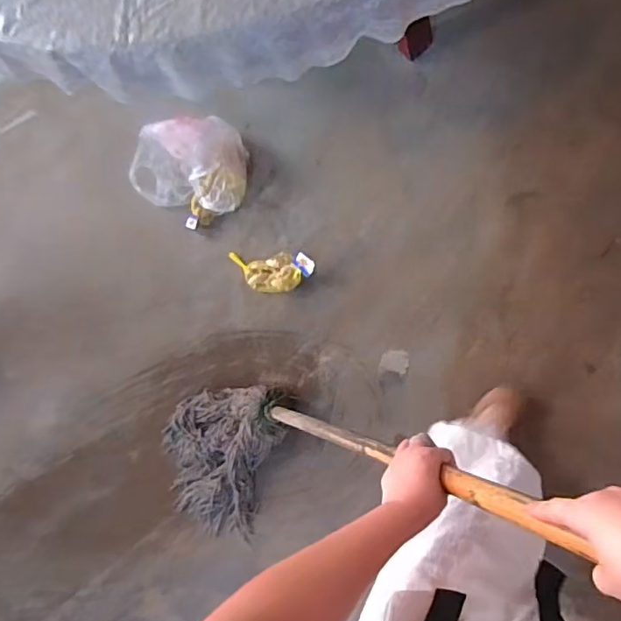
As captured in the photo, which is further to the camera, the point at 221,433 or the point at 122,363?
the point at 122,363

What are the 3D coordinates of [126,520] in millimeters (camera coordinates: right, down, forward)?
(-506, 590, 1571)

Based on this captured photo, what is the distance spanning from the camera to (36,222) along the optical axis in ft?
5.825

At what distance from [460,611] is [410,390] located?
820mm

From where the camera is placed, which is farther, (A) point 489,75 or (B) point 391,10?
(A) point 489,75

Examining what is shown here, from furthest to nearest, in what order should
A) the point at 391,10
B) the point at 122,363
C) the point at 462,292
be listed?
1. the point at 122,363
2. the point at 462,292
3. the point at 391,10

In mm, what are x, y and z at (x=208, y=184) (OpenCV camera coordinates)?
(-258, -325, 1445)

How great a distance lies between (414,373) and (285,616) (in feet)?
3.014

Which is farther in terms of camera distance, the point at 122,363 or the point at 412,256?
the point at 122,363

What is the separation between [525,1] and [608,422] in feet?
3.644

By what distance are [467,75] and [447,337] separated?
71.9cm

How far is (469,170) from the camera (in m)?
1.357

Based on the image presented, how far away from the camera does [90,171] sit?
5.674 feet

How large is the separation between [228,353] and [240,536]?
0.470 m

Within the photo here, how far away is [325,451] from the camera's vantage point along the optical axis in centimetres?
133.0

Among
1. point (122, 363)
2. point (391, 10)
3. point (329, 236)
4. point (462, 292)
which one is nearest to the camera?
point (391, 10)

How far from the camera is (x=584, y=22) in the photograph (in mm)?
1340

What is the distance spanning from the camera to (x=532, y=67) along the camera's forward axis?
138.5cm

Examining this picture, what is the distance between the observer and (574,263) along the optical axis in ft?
4.054

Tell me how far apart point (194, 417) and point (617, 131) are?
4.235ft

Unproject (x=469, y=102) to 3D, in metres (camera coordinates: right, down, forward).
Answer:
(0.427, -0.555, 1.411)

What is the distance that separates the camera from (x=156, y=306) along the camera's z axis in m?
1.535

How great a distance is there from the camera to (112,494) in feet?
5.100
